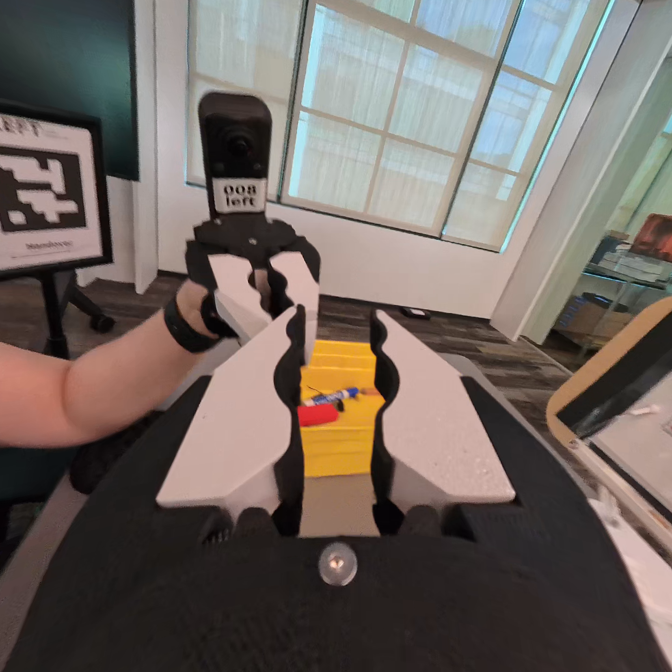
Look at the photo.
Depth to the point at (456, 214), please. The depth is 305.8 cm.
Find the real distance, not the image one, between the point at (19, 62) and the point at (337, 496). About 150.3 cm.
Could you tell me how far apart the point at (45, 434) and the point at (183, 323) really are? About 20.3 cm, straight-line.
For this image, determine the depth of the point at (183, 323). Maybe 31.4 cm.
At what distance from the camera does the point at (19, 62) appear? About 99.3 cm.
